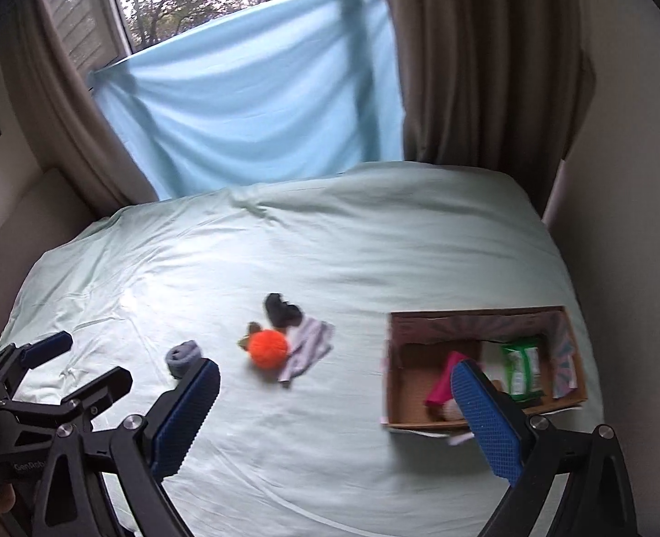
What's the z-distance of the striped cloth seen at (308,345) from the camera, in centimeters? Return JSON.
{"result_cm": 50.7}
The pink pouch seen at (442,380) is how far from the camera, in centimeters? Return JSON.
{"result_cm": 37.9}
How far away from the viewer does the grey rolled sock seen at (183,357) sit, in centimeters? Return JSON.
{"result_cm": 46.7}
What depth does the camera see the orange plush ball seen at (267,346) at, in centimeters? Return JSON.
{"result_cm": 47.4}
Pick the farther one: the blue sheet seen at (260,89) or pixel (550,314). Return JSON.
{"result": "blue sheet seen at (260,89)"}
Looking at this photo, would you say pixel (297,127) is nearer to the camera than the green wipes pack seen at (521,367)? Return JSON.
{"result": false}
